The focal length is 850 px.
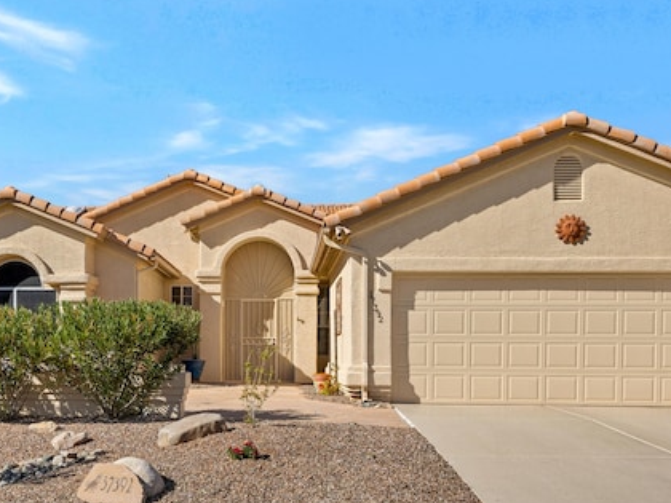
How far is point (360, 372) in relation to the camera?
13.7m

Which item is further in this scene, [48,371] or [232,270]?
[232,270]

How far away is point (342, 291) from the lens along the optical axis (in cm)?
1499

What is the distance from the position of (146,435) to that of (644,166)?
9077mm

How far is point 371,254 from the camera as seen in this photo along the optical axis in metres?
13.9

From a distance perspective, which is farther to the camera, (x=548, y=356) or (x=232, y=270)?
(x=232, y=270)

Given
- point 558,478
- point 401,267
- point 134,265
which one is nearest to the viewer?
point 558,478

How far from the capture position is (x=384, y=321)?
13.8 m

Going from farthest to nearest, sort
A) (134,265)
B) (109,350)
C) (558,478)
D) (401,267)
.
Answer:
(134,265)
(401,267)
(109,350)
(558,478)

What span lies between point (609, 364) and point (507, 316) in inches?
71.8

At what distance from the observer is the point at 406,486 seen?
24.6 feet

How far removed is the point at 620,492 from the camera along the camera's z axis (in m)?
7.68

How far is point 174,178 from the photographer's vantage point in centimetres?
2126

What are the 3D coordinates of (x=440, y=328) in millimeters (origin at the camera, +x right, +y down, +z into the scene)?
(1713, 1254, 13952)

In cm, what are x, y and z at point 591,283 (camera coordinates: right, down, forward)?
(420, 52, 1395)

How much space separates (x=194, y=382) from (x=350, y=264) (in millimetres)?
6600

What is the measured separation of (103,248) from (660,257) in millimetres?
11402

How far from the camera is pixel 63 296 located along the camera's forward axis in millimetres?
18107

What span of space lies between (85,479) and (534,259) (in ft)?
28.2

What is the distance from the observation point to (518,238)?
1391 centimetres

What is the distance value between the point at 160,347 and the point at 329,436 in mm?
2999

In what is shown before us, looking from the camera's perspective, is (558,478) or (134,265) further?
(134,265)

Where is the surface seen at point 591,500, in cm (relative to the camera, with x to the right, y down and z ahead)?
(221, 214, 738)
